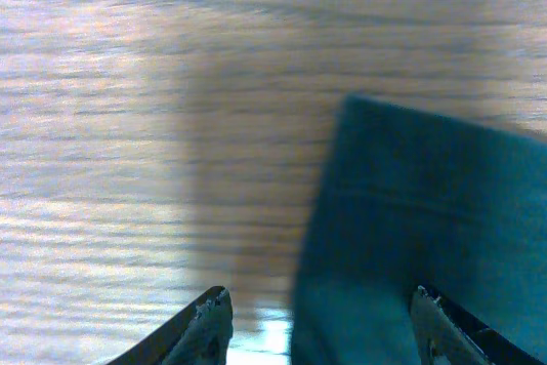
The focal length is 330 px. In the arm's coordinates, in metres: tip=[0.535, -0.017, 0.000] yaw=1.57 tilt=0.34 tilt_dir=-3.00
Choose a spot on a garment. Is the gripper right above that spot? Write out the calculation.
Garment: at (473, 210)
Spot straight below the gripper: (319, 294)
Gap right in the image ≈ 0.044 m
Gap up in the image ≈ 0.027 m
Image right, in the arm's axes = (cos(yaw), sin(yaw)) = (cos(1.57), sin(1.57)) = (0.001, 1.000)
Image up, in the arm's axes = (-sin(yaw), cos(yaw)) = (-1.000, 0.001)
Move = gap right × image right + gap up × image up = 0.044 × (0.001, 1.000) + 0.027 × (-1.000, 0.001) = (-0.027, 0.044) m
Target = tip + move = (0.535, -0.017) + (-0.027, 0.044) = (0.508, 0.027) m
Distance to move = √((-0.027)² + 0.044²) = 0.052 m
Lined up (within 0.02 m)? 0.052 ≥ 0.02, so no
